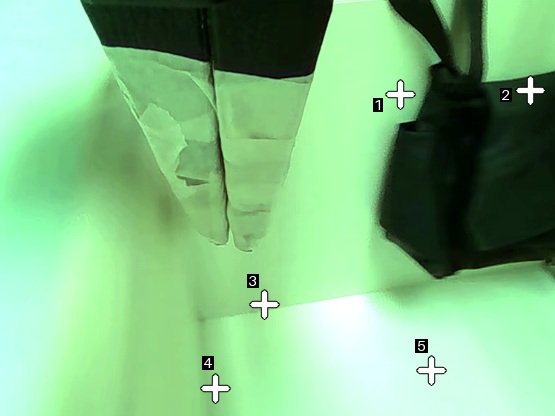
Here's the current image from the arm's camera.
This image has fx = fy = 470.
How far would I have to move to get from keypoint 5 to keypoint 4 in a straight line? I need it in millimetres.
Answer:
315 mm
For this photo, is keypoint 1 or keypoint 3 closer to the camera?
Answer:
keypoint 1
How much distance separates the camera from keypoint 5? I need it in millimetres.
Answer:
683 mm
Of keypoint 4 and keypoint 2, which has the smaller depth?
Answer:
keypoint 2
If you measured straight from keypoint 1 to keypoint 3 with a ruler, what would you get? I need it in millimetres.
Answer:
407 mm
